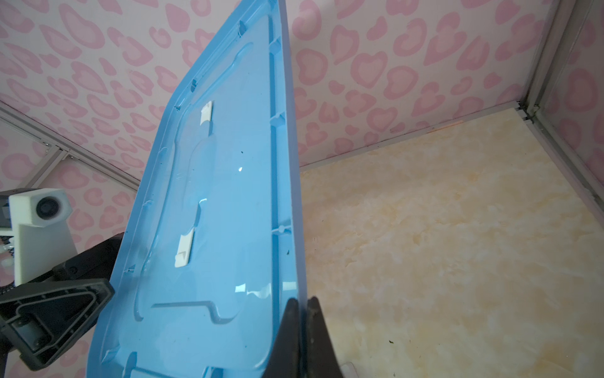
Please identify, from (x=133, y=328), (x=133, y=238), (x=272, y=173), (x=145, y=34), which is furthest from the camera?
(x=145, y=34)

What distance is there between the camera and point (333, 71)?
0.454 meters

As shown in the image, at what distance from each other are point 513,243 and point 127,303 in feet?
1.742

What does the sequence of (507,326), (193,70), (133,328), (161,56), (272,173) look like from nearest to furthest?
(272,173) < (133,328) < (193,70) < (507,326) < (161,56)

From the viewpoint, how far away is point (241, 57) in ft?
0.673

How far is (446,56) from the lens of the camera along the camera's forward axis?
0.415 meters

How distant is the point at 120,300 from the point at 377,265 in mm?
396

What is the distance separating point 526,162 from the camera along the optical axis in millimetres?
388

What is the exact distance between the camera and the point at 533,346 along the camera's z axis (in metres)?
0.283

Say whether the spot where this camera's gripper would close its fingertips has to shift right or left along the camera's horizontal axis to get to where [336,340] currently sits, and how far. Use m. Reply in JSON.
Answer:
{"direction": "right", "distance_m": 0.068}

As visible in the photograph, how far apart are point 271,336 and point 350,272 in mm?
373

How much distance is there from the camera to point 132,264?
0.222m

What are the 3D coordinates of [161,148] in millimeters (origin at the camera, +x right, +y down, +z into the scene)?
(-181, -51, 275)

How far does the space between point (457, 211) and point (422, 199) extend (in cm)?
6.1

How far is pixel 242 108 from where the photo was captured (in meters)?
0.177

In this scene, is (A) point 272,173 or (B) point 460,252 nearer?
(A) point 272,173

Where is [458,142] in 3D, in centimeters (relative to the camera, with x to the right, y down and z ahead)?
(35.0, -9.8, 46.6)

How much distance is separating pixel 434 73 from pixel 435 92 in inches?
1.79

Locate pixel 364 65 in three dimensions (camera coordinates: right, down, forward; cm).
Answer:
(13.4, -24.1, 43.9)

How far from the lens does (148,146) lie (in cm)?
67.3

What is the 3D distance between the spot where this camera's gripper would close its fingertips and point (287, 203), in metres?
0.049

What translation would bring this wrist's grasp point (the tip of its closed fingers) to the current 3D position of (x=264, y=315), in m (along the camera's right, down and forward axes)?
(-0.017, 0.010, 0.014)

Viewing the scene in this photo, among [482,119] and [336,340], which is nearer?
[336,340]

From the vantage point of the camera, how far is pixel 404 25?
38.0 cm

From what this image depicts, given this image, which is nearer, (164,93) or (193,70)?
(193,70)

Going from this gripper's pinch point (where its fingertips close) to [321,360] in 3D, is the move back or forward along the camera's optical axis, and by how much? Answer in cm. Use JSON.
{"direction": "back", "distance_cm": 3.3}

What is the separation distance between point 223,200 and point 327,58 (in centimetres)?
39.6
